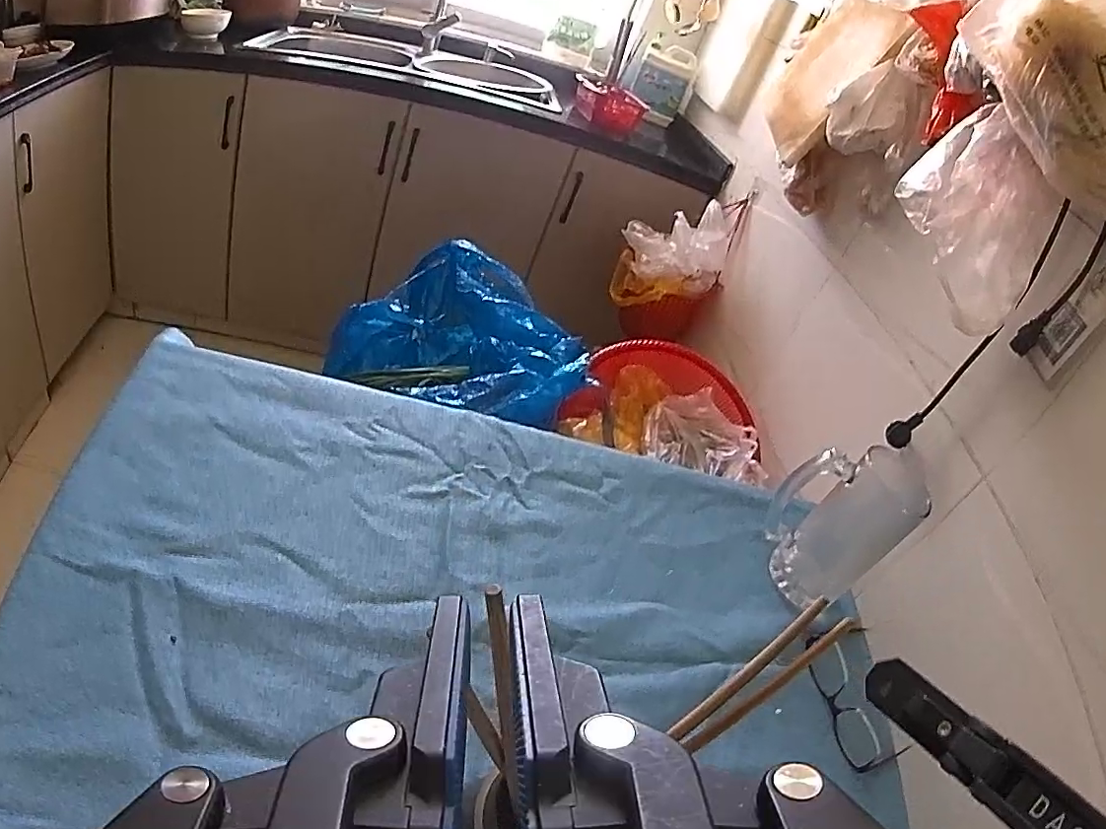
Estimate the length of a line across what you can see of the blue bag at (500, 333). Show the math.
Real size ≈ 28.6 cm
Edge pixels: (371, 301), (586, 355)
Apparent size = sqrt((586 - 371)^2 + (355 - 301)^2) = 222 px
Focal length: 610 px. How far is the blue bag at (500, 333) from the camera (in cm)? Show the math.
Distance = focal length * real size / apparent size = 610 * 28.6 / 222 = 78.6 cm
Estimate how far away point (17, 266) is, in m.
0.907
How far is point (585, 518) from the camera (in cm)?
49.4
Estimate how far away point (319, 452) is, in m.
0.454
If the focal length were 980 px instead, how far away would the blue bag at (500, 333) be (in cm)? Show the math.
Distance = focal length * real size / apparent size = 980 * 28.6 / 222 = 126.3 cm
